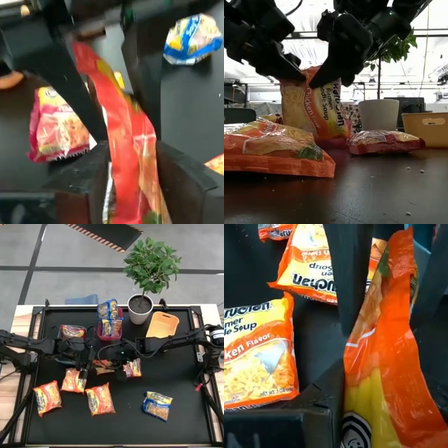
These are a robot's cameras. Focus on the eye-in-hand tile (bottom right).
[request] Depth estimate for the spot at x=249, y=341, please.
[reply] Somewhere near 20.6 centimeters.
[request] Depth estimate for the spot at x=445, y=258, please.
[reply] Somewhere near 7.2 centimeters.
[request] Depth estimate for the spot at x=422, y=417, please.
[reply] Somewhere near 5.7 centimeters.
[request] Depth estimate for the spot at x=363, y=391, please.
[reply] Somewhere near 7.4 centimeters.
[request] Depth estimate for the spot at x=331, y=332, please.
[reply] Somewhere near 24.2 centimeters.
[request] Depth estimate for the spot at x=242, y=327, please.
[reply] Somewhere near 21.5 centimeters.
